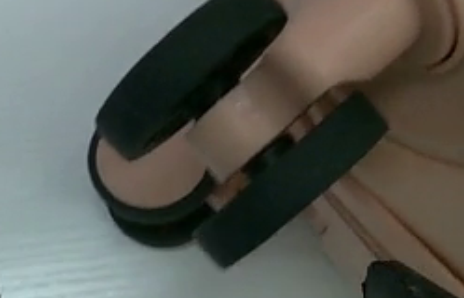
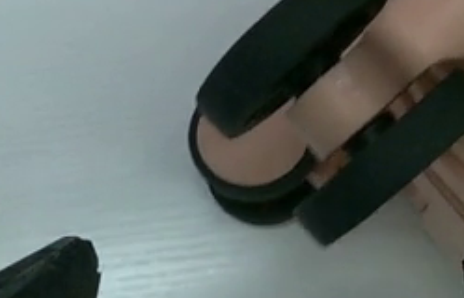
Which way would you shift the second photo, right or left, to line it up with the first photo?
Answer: left
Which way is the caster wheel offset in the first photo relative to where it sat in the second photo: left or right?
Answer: left
